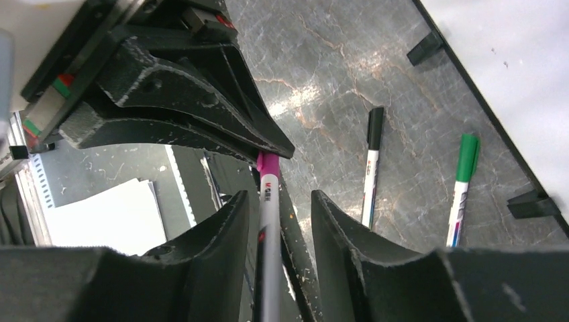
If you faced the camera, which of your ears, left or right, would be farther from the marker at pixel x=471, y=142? right
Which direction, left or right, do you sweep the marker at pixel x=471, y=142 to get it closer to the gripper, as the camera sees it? left
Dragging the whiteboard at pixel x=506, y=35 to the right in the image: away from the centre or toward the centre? away from the centre
